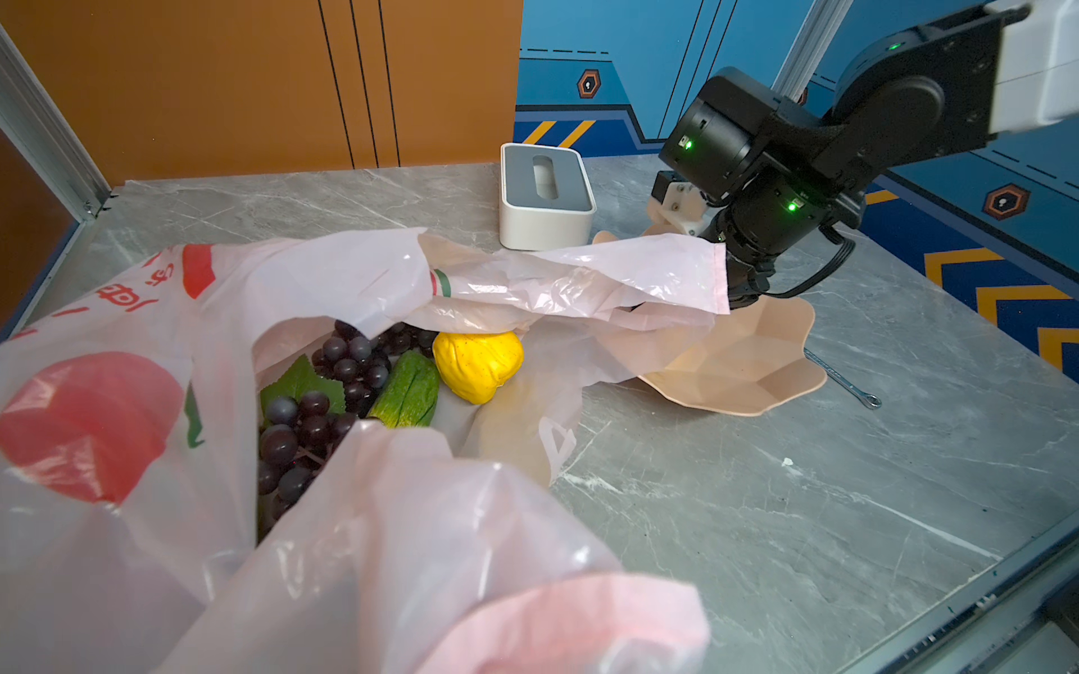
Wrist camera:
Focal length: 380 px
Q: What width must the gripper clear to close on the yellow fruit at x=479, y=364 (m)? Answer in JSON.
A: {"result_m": 0.069}
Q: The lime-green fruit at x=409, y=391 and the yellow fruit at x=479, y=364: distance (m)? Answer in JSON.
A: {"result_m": 0.057}
